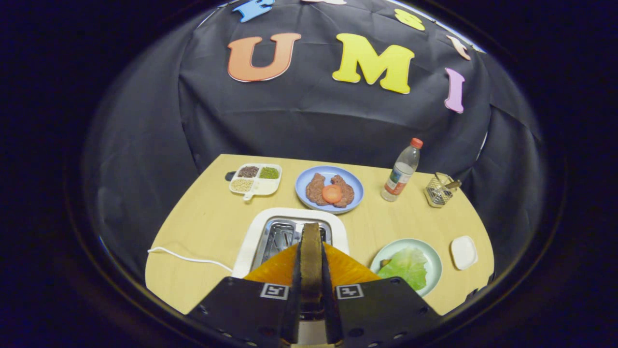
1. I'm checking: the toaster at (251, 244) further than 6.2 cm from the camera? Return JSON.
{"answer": true}
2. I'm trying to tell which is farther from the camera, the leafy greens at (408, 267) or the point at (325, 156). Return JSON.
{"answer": "point at (325, 156)"}
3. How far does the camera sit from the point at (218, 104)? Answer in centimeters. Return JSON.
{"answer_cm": 51.7}
